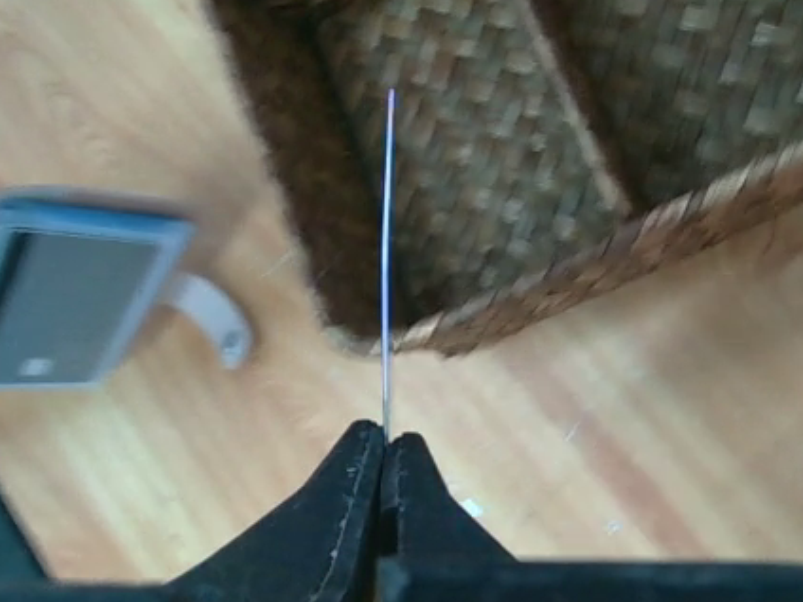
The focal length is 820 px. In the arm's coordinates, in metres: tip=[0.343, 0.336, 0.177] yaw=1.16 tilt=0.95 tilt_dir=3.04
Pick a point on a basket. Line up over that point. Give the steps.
Basket: at (684, 67)
Spot straight below the gripper: (576, 396)
Gap right in the image ≈ 0.039 m
Gap up in the image ≈ 0.114 m
Image right, in the arm's axes = (cos(yaw), sin(yaw)) = (cos(1.16), sin(1.16)) = (0.399, 0.917)
Image up, in the arm's axes = (-sin(yaw), cos(yaw)) = (-0.917, 0.399)
Move = gap right × image right + gap up × image up = 0.039 × (0.399, 0.917) + 0.114 × (-0.917, 0.399) = (-0.089, 0.081) m
Target = tip + move = (0.343, 0.336) + (-0.089, 0.081) = (0.254, 0.417) m
Distance to move = √((-0.089)² + 0.081²) = 0.120 m
Lined up before the move (within 0.02 m)? 0.120 ≥ 0.02, so no
